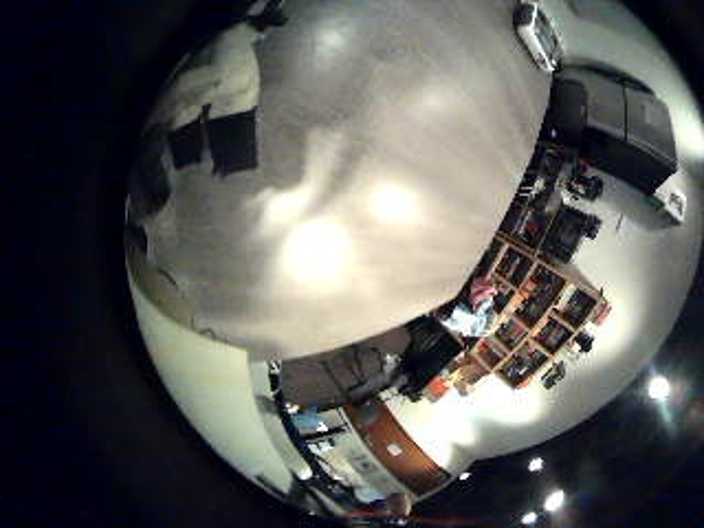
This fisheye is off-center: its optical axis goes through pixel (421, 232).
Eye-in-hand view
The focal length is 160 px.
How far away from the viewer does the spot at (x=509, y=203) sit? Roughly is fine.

About 17 in.

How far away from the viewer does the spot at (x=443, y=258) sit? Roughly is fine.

About 13 in.

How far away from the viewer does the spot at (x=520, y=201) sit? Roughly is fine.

About 67 in.

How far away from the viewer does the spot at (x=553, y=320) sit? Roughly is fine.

About 53 in.

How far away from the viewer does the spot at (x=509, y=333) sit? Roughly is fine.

About 65 in.

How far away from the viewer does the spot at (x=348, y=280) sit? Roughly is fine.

About 8 in.

